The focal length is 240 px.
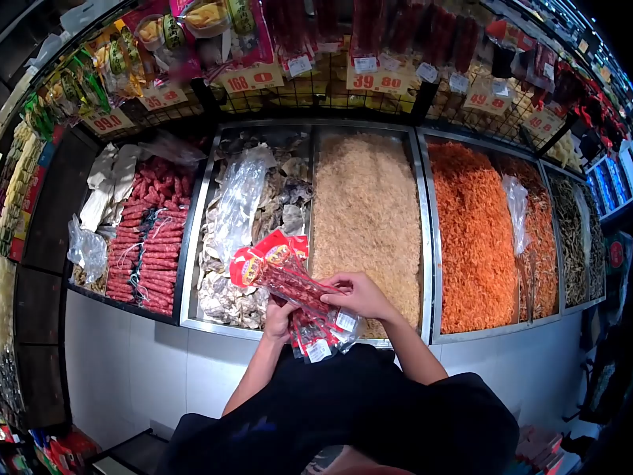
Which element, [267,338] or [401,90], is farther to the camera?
[401,90]

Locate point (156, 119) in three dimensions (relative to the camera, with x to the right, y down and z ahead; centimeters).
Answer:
(-71.2, -54.8, 83.3)

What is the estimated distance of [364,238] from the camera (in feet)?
2.236

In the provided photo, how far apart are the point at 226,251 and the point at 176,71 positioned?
47.0 cm

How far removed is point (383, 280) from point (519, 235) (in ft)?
2.049

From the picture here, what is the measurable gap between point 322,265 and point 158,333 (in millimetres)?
1609

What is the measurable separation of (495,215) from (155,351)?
7.654 ft

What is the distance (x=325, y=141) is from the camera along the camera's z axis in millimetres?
887

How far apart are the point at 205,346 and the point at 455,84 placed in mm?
1986

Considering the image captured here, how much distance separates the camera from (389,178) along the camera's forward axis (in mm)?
683

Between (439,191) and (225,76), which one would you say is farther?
(439,191)

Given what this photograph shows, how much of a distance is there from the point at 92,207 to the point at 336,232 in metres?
1.105

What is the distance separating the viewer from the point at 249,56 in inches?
14.51

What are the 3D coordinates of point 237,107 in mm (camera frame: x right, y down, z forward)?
(-299, -517, 823)

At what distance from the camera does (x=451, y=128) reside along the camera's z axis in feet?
2.876

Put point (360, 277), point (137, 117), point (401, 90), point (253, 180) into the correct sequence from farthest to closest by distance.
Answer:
point (137, 117) → point (401, 90) → point (253, 180) → point (360, 277)

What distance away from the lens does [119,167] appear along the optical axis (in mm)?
848

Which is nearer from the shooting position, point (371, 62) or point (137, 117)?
point (371, 62)

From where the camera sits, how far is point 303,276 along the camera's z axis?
470 mm

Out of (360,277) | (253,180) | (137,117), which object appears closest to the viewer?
(360,277)

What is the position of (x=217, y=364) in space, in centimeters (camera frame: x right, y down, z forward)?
(-70.5, 94.2, 150.2)

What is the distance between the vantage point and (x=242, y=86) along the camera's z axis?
27.90 inches

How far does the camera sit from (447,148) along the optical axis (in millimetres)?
837
